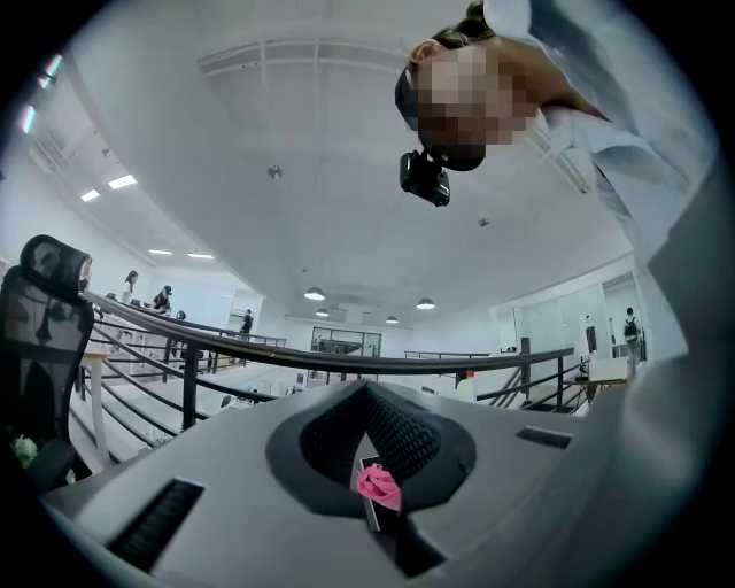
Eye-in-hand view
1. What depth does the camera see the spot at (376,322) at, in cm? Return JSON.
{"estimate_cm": 739.7}
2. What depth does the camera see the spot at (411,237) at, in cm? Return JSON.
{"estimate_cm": 367.6}
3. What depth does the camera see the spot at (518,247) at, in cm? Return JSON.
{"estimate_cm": 323.0}
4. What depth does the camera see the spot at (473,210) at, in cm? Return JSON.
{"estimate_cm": 271.4}
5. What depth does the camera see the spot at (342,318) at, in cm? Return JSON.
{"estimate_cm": 727.1}
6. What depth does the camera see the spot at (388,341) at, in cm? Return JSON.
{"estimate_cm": 747.7}
